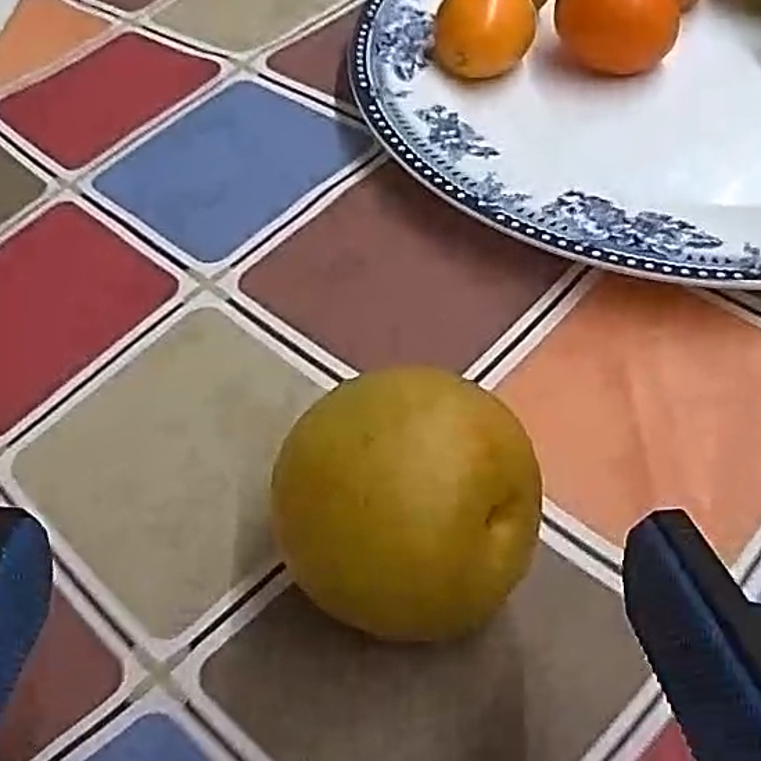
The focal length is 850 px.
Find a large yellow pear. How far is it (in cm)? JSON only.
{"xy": [404, 487], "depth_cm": 13.0}
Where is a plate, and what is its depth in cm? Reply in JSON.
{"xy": [720, 168], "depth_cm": 22.1}
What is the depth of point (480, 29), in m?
0.248
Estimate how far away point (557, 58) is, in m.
0.266
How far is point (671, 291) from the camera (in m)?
0.200
